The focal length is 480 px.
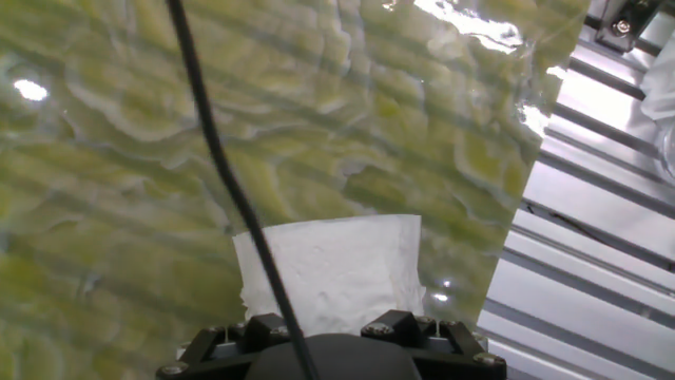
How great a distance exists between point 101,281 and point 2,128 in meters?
0.12

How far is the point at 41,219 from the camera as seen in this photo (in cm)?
31.4

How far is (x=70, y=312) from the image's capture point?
31.0 cm

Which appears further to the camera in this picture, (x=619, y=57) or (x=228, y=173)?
(x=619, y=57)

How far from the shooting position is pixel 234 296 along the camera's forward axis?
324mm

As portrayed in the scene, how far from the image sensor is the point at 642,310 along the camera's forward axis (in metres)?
0.36

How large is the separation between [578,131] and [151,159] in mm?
317

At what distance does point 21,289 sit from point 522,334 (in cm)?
34.2

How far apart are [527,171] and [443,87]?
3.53 inches

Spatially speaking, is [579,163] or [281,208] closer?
[281,208]

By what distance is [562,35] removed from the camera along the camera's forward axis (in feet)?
1.23

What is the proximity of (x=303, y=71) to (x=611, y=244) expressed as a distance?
0.871ft

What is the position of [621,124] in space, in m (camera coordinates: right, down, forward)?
(0.220, -0.048, 0.374)

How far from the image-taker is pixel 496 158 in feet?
1.17

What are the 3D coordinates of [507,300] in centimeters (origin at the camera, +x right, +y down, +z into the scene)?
(12.2, 8.3, 34.8)

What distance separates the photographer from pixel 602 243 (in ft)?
1.19

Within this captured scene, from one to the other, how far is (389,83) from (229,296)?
190 mm

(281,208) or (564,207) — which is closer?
(281,208)

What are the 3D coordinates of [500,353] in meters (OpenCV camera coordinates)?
(0.115, 0.120, 0.345)

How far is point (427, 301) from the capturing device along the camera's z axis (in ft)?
1.11

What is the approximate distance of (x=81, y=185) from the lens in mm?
320
